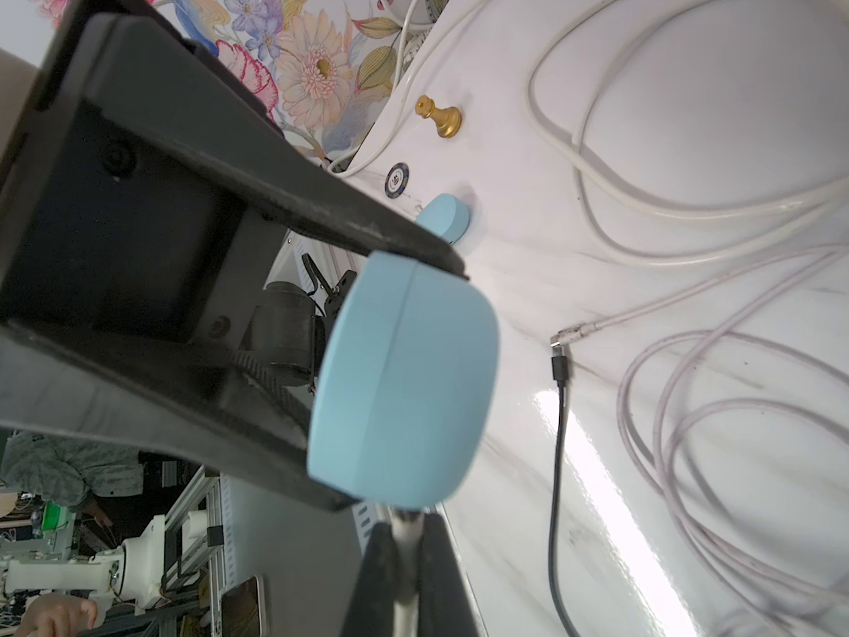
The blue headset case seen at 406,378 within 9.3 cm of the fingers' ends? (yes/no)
yes
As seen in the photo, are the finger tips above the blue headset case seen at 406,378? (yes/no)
no
